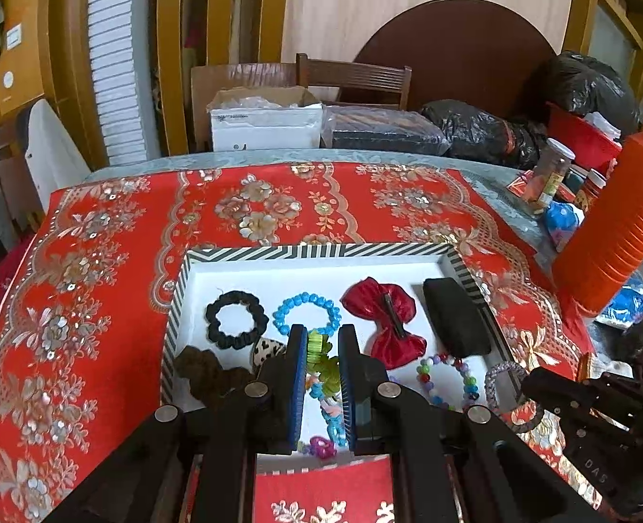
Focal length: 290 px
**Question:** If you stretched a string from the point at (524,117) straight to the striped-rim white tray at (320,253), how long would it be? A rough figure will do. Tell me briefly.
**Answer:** Roughly 127 cm in a straight line.

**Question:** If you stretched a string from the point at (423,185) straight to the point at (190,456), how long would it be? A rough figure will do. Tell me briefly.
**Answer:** Roughly 57 cm in a straight line.

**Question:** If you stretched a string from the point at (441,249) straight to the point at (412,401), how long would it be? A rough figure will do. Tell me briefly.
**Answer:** Roughly 32 cm in a straight line.

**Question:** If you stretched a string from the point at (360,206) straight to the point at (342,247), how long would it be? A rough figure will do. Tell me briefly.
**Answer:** Roughly 15 cm in a straight line.

